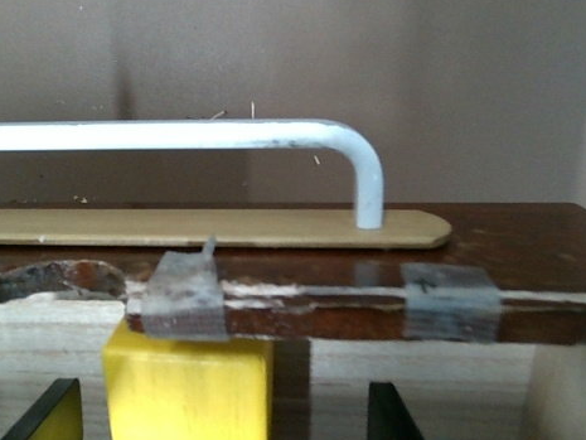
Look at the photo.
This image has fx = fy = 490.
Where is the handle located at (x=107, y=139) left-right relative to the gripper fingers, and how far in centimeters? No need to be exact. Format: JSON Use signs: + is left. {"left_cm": 3}
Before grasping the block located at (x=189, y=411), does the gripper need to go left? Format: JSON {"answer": true}
